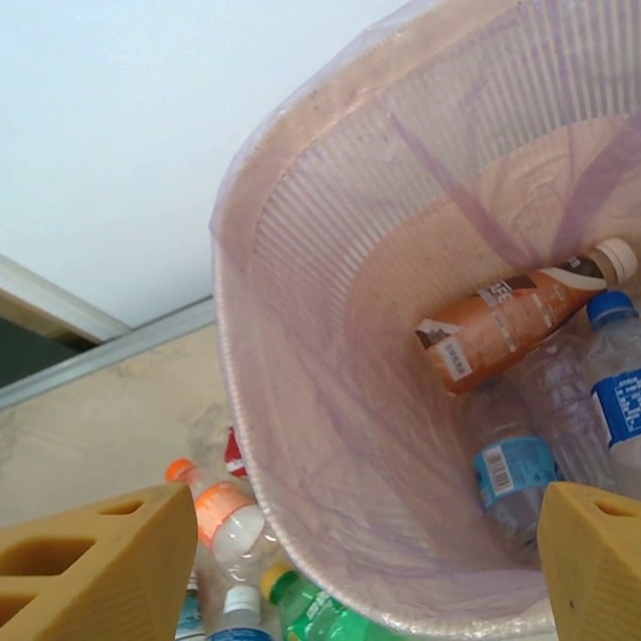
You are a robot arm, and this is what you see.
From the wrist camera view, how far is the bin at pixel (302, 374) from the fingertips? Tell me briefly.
The bin at pixel (302, 374) is 13.3 cm away.
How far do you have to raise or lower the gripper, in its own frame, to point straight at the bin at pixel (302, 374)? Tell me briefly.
It's 5.0 cm down.
